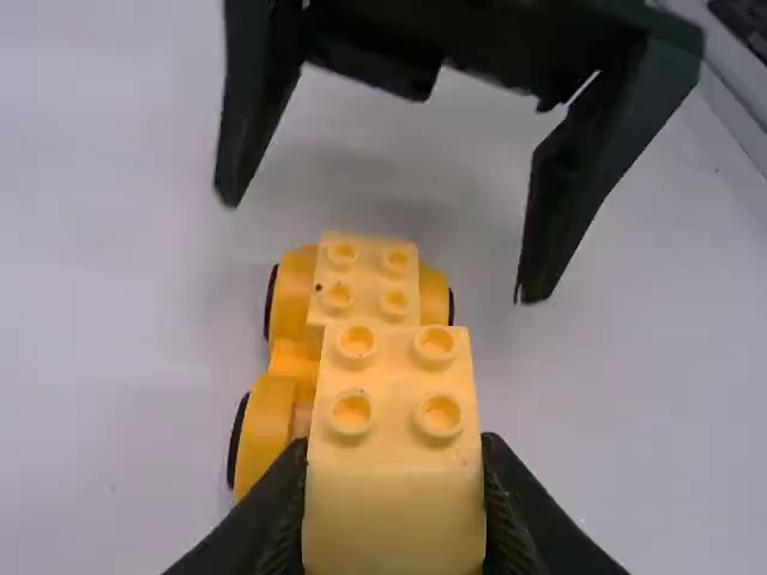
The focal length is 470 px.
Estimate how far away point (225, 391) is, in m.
0.15
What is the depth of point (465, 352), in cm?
10.1
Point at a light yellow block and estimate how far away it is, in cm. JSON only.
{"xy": [396, 506], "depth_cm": 8.0}
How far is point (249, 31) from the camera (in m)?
0.12
